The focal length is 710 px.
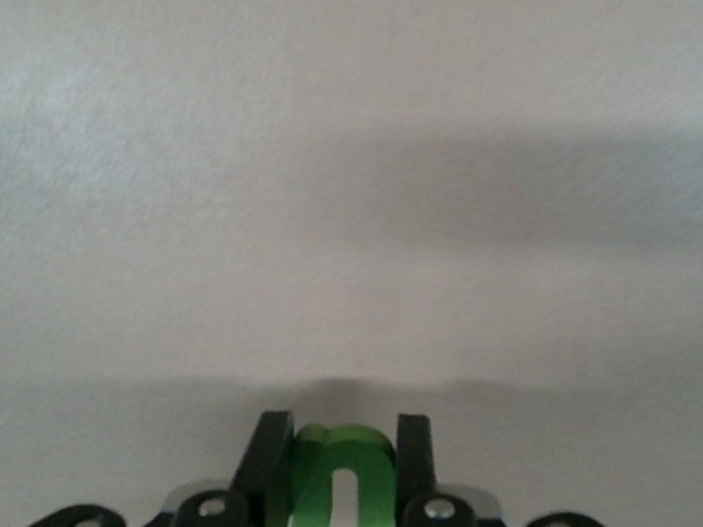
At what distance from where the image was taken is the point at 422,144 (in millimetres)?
178

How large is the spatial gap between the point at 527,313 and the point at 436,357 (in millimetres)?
26

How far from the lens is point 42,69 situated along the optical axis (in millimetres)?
178

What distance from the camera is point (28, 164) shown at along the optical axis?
18.2 centimetres

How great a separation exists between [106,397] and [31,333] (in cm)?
2.5

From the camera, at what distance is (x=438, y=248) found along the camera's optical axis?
0.598ft

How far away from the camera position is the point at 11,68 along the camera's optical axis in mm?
178

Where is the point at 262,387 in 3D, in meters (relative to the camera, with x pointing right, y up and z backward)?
(-0.023, -0.032, -0.189)

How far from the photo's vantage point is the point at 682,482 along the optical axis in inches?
7.49

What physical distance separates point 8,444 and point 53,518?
8.6 cm

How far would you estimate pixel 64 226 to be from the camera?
18.4 cm

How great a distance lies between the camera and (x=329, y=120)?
7.00 inches

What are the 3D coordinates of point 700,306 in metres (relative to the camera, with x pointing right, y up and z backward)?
(0.092, -0.011, -0.183)

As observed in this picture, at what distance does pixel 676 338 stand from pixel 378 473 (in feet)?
0.29

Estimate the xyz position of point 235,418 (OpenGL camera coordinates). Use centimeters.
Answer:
(-3.0, -4.1, -19.1)

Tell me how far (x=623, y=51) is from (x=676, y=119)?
0.02m

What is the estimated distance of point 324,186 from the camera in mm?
180

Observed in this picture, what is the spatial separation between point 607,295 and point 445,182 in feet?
0.17
